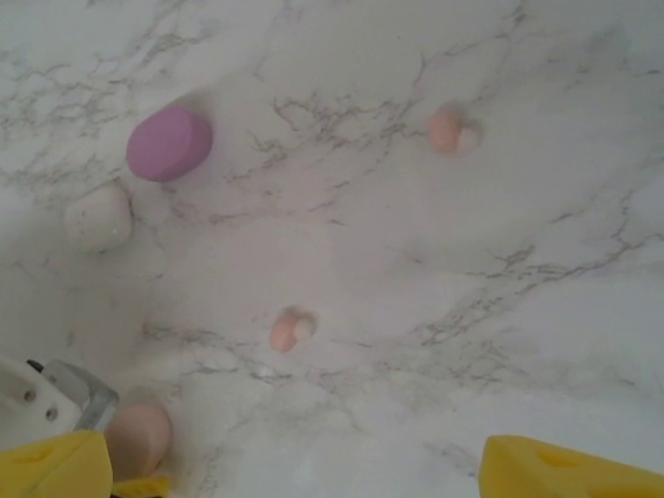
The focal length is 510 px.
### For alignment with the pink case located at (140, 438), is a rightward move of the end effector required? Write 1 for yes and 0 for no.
0

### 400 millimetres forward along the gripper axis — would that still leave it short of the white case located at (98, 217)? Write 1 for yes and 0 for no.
0

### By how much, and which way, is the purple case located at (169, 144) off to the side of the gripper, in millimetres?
left: 81 millimetres

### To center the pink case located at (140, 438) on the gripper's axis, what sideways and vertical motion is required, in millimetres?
left: 100 millimetres / down: 172 millimetres

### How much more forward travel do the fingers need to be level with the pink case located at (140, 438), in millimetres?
about 174 millimetres

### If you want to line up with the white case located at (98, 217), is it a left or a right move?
left

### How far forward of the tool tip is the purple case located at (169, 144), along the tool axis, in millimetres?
about 255 millimetres

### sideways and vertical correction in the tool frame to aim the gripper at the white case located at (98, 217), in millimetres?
left: 141 millimetres / down: 55 millimetres

